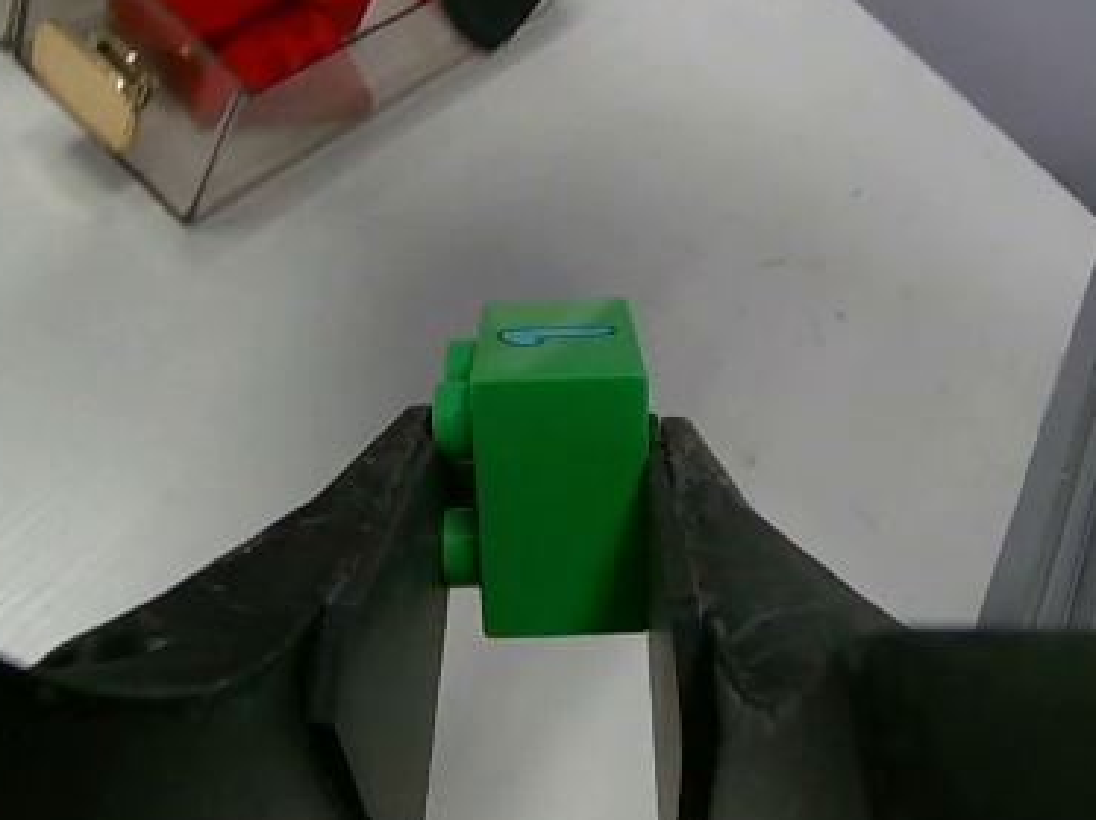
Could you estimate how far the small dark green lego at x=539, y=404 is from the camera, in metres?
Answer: 0.124 m
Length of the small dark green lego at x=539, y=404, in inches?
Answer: 1.6 in
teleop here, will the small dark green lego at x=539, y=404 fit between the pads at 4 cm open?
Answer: Yes
